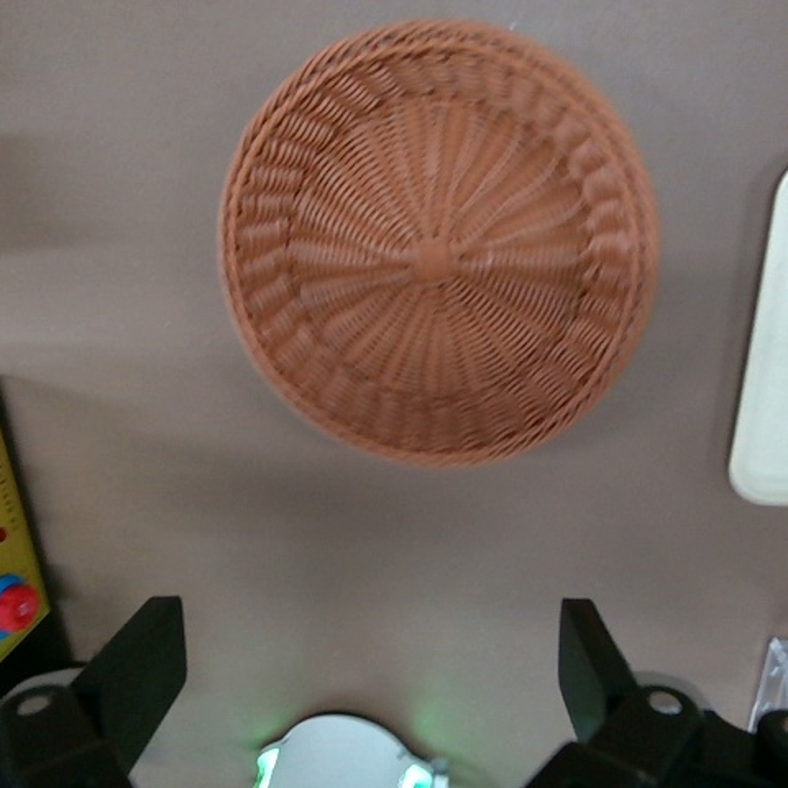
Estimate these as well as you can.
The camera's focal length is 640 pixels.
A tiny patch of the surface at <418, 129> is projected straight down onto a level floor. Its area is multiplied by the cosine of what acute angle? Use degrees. 3
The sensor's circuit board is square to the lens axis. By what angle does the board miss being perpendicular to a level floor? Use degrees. 66
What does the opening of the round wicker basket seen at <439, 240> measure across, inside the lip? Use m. 0.27
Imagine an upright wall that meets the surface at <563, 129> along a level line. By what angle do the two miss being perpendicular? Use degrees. 63
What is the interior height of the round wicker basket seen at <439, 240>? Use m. 0.05
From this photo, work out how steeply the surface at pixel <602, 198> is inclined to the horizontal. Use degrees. 62
